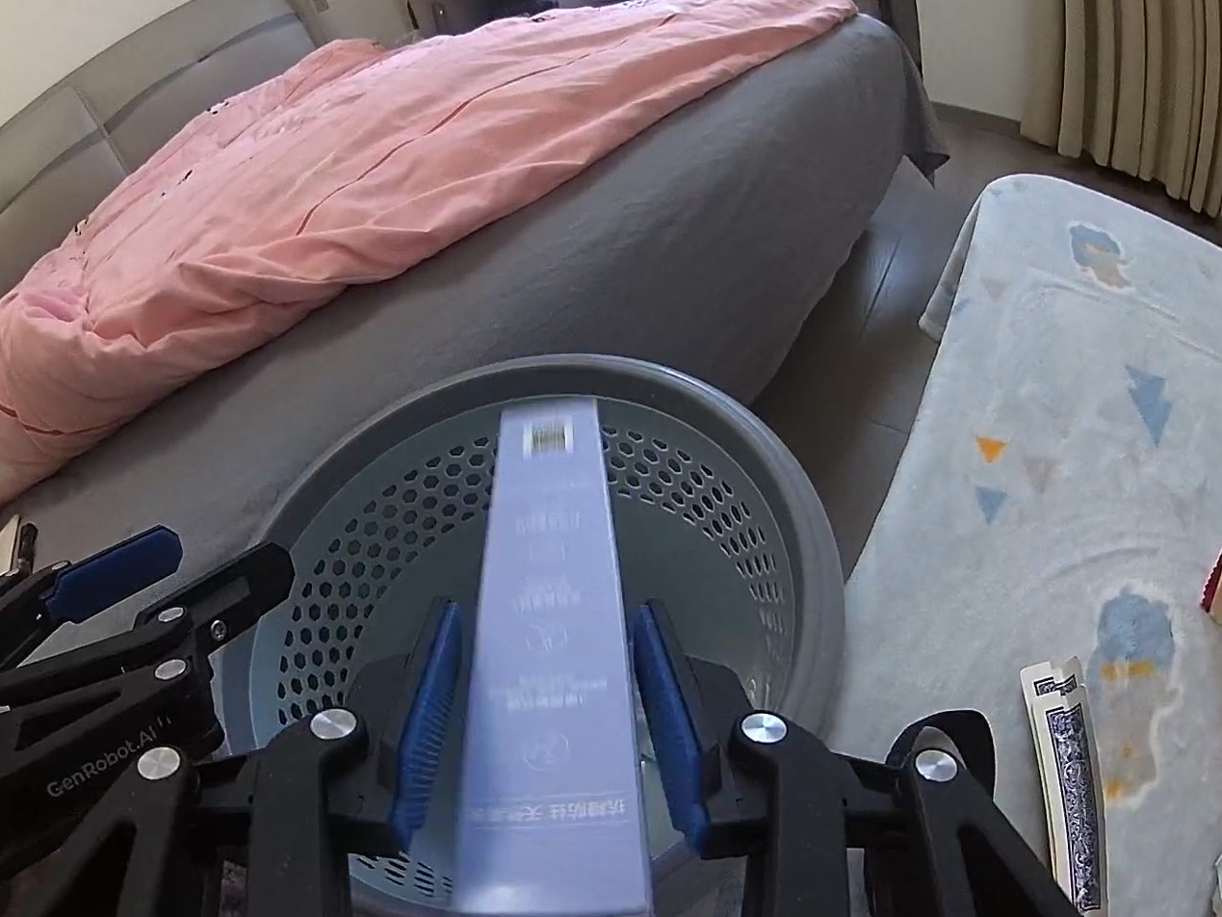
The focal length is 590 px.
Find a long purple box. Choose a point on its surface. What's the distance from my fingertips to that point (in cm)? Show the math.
Where the fingertips would meet: pixel (552, 629), depth ≈ 12.9 cm
Long purple box: pixel (553, 835), depth ≈ 8.0 cm
Forward = object depth - fingertip depth = 8.0 - 12.9 = -4.9 cm
Right of the fingertips ≈ 0.0 cm
Down from the fingertips ≈ 2.1 cm
Distance = √(forward² + right² + down²) = √((-4.9)² + 0.0² + 2.1²) = 5.3 cm
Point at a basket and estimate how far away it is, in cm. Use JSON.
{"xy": [724, 532], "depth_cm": 28.0}
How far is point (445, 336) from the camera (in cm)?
34.3
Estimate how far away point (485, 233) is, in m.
0.382
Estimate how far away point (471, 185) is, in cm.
36.9
